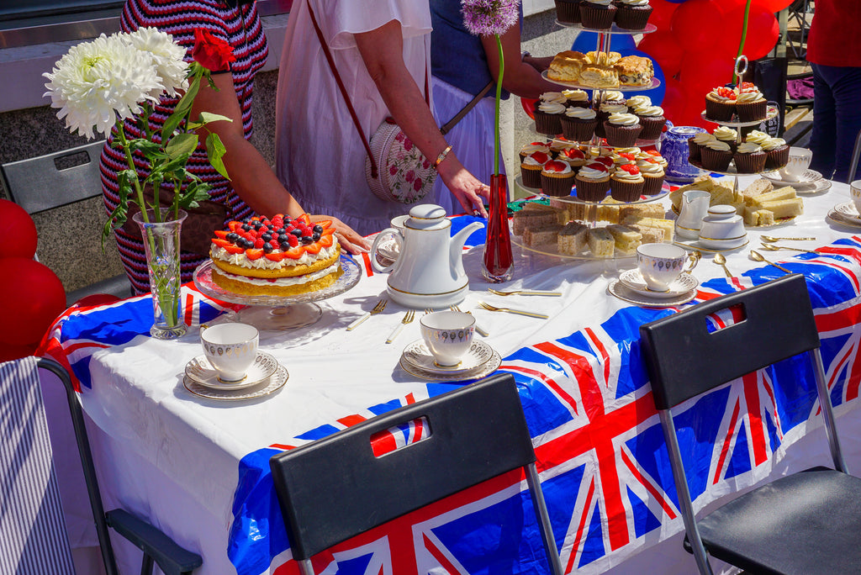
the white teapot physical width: 19 cm
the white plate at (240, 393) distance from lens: 198 cm
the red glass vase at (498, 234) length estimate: 21 cm
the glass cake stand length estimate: 28 cm
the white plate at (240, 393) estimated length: 16 cm
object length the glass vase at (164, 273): 22 cm
